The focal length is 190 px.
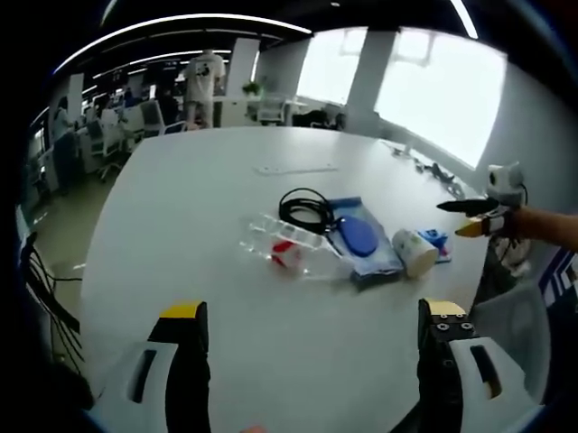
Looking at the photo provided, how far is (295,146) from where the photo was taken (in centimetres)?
75.6

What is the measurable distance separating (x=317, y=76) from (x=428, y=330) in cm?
449.3

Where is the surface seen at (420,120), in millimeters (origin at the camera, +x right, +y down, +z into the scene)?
(1486, -1347, 1960)

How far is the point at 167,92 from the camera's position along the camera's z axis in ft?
4.64

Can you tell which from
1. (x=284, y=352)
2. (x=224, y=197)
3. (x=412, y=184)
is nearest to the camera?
(x=284, y=352)

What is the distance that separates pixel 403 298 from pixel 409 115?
269.2 centimetres

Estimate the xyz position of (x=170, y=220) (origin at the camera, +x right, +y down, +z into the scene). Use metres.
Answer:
(-0.262, -0.003, 0.296)

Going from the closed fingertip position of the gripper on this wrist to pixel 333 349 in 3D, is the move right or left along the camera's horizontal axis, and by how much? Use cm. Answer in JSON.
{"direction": "right", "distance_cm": 3.4}

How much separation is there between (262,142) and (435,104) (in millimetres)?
2367

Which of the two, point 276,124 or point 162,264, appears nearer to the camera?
point 162,264

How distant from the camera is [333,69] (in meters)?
2.87

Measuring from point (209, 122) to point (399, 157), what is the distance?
2.39 meters

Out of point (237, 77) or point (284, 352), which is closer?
point (284, 352)

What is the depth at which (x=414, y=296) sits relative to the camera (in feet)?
0.92

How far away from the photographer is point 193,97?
170.9 cm

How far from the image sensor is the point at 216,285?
0.753 ft

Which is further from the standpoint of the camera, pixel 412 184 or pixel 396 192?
pixel 412 184

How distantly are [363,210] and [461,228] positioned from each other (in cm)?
23.5

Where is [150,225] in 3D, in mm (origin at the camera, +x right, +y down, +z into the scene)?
(-297, 7, 270)

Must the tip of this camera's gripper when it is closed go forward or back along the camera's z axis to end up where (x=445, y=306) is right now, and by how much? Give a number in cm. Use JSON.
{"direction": "back", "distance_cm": 4.4}

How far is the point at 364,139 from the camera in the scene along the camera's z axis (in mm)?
1290

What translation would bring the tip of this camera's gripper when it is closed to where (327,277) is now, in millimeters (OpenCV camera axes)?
(32, 34, 160)

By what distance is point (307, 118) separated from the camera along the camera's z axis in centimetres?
248.9

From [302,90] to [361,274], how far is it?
465.1cm

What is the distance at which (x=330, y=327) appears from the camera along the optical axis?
0.22 metres

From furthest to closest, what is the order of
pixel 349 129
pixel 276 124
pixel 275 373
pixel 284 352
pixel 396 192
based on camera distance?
1. pixel 276 124
2. pixel 349 129
3. pixel 396 192
4. pixel 284 352
5. pixel 275 373

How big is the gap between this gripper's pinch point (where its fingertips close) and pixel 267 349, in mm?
120
